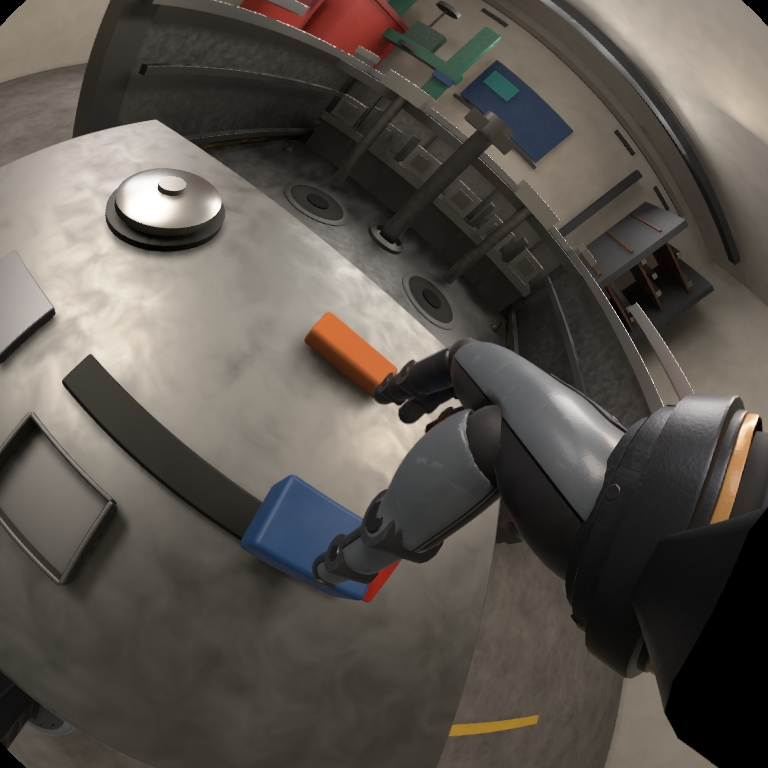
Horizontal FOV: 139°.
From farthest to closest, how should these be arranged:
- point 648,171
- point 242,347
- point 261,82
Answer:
point 648,171
point 261,82
point 242,347

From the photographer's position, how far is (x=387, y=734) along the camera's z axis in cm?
18.0

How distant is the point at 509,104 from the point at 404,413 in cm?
684.5

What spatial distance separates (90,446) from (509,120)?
692.2cm

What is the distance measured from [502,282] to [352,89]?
2531 millimetres

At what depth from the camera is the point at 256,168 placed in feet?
5.757

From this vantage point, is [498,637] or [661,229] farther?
[661,229]

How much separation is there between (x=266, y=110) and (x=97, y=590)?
2891 millimetres

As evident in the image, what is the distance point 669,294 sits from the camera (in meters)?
3.907

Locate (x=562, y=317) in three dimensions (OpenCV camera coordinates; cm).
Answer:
(133.1, -49.6, 206.8)

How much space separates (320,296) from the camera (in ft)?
1.405

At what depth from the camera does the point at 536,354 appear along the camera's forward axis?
2.358 m

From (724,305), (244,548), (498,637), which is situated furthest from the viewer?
(724,305)

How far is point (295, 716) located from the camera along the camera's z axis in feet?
0.515

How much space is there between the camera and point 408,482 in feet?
0.300

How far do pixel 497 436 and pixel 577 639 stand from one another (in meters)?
3.038

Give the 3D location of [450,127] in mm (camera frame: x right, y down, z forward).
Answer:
(610, -2352, 2190)

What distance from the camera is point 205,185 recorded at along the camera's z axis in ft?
1.108

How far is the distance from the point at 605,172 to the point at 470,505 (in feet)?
23.991

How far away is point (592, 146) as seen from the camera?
3.941m

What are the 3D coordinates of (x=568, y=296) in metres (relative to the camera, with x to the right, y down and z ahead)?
(1.663, -0.789, 2.446)

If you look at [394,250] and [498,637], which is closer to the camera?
[498,637]

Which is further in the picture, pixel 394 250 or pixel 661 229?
pixel 661 229
